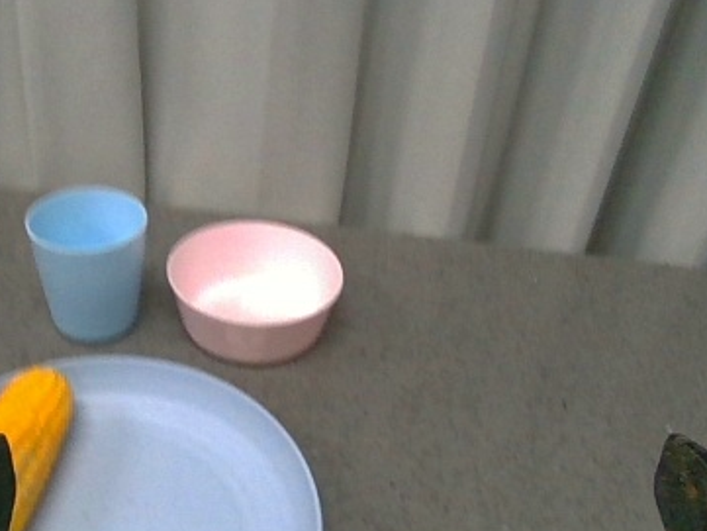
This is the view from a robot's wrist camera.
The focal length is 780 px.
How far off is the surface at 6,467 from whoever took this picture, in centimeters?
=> 9.2 cm.
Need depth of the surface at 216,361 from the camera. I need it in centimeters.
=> 51.4 cm.
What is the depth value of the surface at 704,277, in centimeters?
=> 69.0 cm.
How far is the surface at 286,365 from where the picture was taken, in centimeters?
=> 52.1 cm.
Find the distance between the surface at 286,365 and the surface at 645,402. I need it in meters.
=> 0.238 m.
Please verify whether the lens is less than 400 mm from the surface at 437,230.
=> No.
